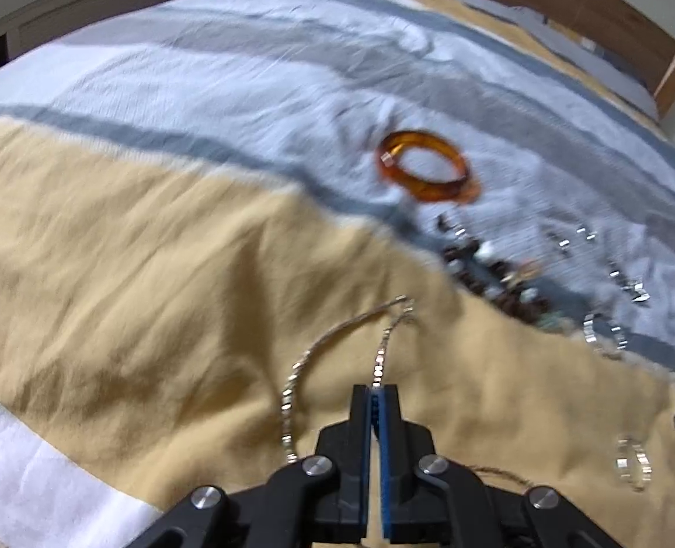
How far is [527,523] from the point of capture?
0.173ft

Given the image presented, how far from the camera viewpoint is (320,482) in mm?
69

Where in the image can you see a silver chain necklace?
(287,402)

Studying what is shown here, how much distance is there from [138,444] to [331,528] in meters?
0.095

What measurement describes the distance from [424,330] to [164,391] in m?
0.122

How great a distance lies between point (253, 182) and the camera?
0.647ft

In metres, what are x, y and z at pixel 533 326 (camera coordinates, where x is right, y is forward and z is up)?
(0.115, 0.187, -0.030)

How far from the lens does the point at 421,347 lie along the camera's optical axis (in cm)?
16.2

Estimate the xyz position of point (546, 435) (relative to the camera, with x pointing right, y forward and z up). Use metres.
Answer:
(0.099, 0.138, -0.077)

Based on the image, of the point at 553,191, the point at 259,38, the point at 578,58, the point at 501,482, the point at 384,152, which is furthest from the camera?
the point at 578,58

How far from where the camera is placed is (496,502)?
0.062 m

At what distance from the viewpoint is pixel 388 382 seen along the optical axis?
0.148 metres

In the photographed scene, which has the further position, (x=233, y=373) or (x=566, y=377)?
(x=566, y=377)

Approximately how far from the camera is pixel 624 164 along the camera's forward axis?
1.420 feet

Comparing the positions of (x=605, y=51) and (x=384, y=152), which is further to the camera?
(x=605, y=51)

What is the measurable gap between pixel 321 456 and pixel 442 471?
0.029 m

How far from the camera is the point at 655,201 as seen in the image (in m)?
0.375

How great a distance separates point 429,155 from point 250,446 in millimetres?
242
